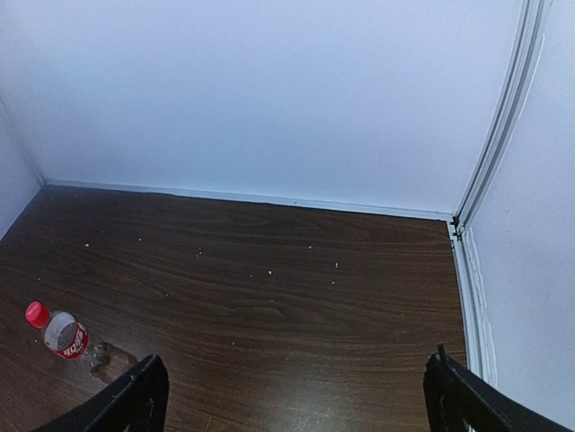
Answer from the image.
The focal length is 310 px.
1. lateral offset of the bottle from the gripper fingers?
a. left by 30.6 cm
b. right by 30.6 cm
a
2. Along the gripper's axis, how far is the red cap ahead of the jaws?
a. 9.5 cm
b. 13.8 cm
b
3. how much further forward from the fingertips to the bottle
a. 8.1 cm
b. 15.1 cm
b
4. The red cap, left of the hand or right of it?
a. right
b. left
b
